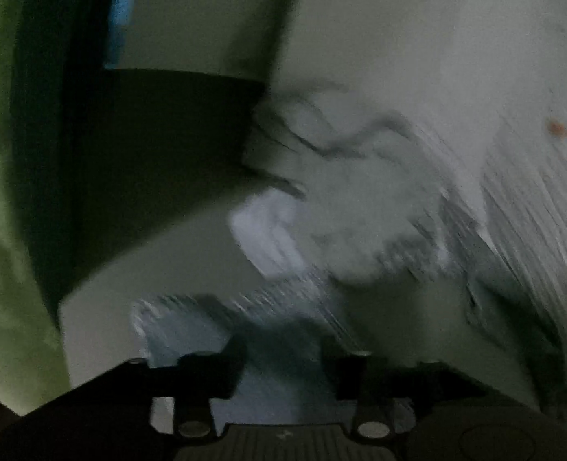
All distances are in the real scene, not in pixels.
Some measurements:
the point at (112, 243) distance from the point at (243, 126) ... 278 millimetres.
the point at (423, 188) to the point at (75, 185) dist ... 404 millimetres.
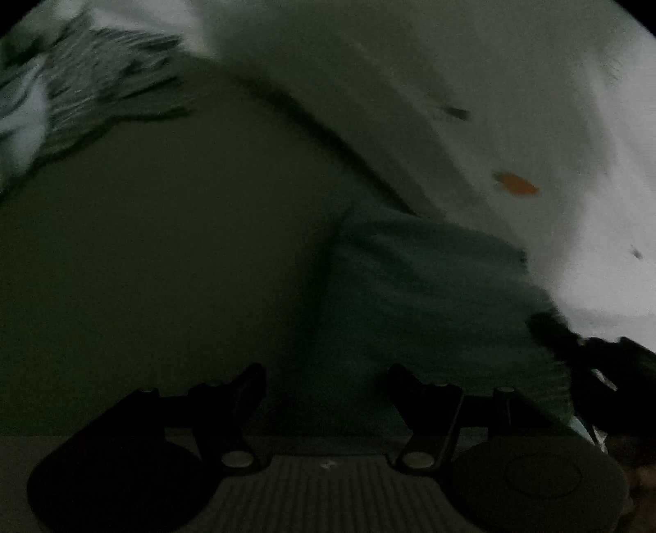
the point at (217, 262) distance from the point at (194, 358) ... 70 millimetres.
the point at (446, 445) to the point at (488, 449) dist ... 11 millimetres.
